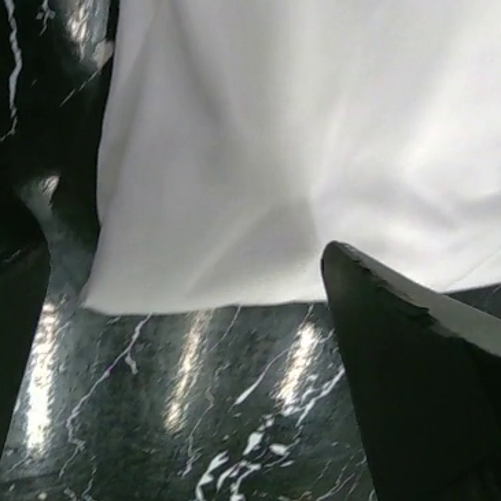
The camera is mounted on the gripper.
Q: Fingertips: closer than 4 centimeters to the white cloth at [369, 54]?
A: no
